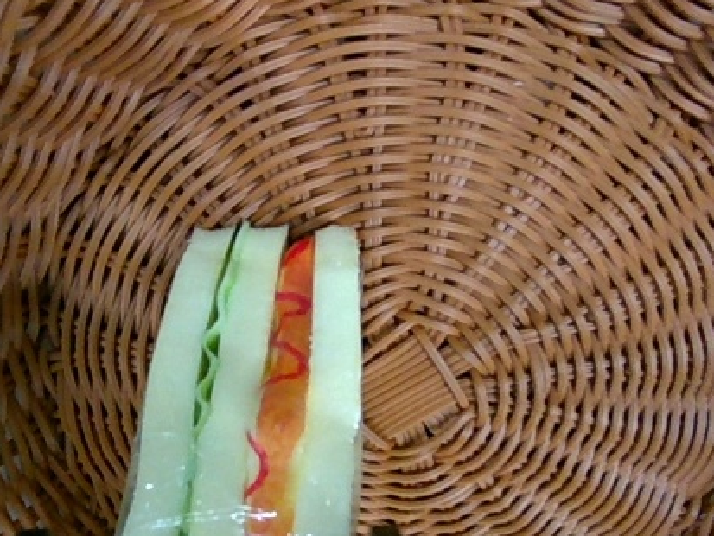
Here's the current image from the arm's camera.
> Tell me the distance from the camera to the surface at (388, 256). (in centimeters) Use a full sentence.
The surface at (388, 256) appears at a camera distance of 19.1 centimetres.
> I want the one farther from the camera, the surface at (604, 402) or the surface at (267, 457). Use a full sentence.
In terms of distance to the camera, between the surface at (604, 402) and the surface at (267, 457) the larger belongs to the surface at (604, 402).
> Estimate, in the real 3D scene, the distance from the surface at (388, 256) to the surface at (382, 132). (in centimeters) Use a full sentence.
The 3D distance between the surface at (388, 256) and the surface at (382, 132) comes to 3.4 centimetres.
